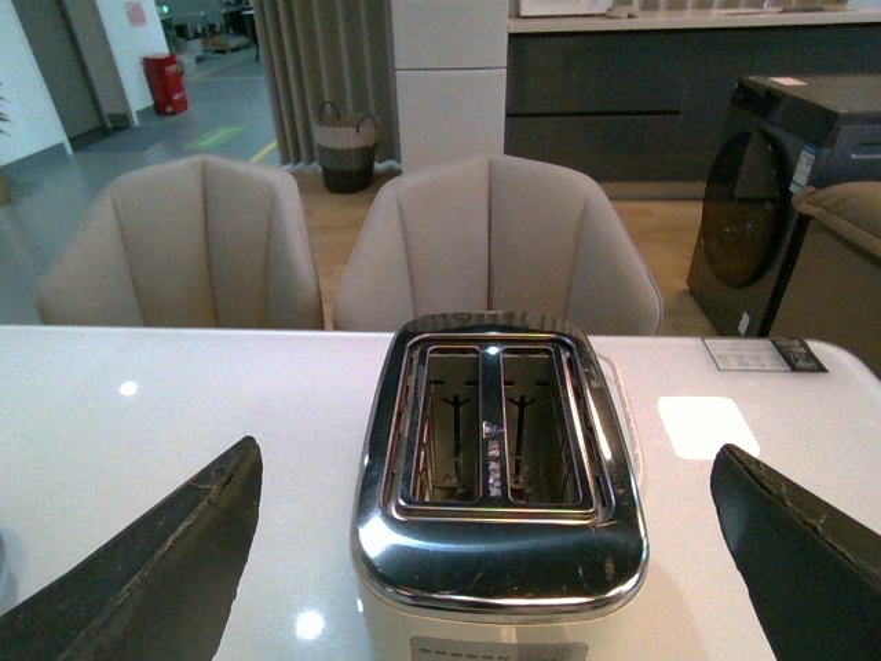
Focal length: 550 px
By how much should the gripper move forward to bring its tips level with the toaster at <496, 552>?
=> Roughly 9.7 cm.
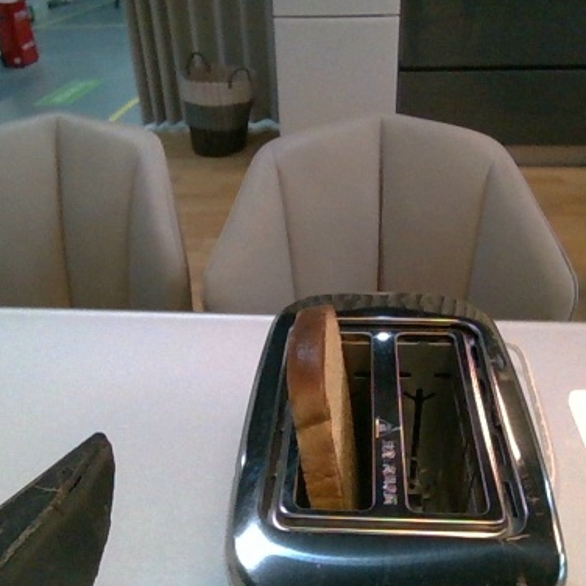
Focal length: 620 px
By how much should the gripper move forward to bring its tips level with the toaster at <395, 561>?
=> Roughly 9.8 cm.
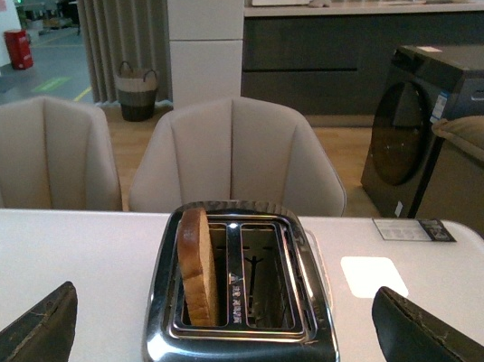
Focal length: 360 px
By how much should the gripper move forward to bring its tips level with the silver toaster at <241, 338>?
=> Roughly 11.2 cm.
